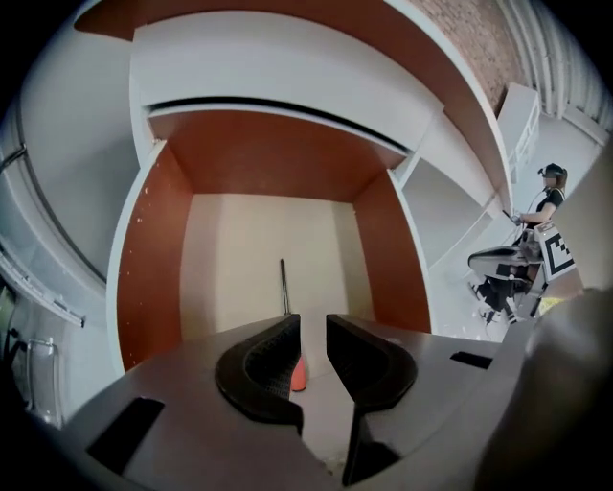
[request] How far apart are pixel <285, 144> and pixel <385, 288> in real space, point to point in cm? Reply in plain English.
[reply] The direct distance between pixel <285, 144> and pixel <385, 288> works out to 22.0 cm.
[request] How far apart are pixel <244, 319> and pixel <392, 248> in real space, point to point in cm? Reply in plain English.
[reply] The direct distance between pixel <244, 319> and pixel <392, 248> works out to 20.9 cm.
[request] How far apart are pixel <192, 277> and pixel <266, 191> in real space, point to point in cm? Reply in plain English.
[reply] The direct distance between pixel <192, 277> and pixel <266, 191> works out to 15.6 cm.
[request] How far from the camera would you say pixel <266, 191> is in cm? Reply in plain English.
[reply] Pixel <266, 191> sits 20.3 cm from the camera.
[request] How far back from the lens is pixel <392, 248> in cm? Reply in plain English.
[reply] Looking through the camera, pixel <392, 248> is about 17.8 cm away.
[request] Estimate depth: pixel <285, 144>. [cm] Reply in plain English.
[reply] Pixel <285, 144> has a depth from the camera of 13.4 cm.
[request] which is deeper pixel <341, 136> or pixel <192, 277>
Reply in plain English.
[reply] Between pixel <341, 136> and pixel <192, 277>, the object deeper in the scene is pixel <192, 277>.
